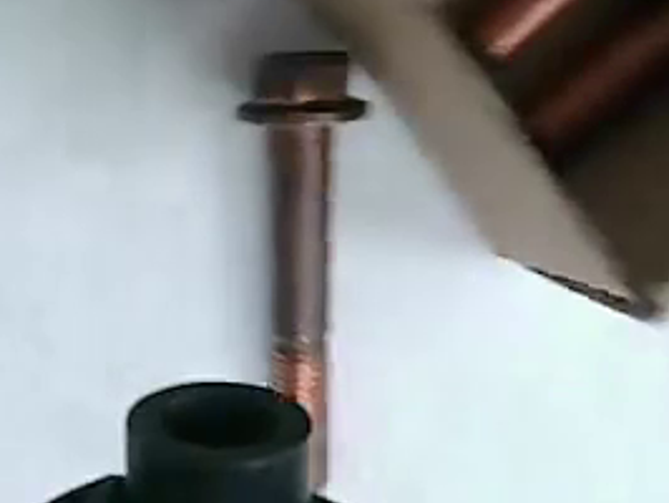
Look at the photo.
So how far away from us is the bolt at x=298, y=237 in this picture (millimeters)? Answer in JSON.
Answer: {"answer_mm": 187}
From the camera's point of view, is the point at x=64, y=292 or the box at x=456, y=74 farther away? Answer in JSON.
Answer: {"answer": "point at x=64, y=292"}
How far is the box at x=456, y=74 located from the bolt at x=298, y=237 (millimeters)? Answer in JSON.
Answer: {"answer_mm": 49}
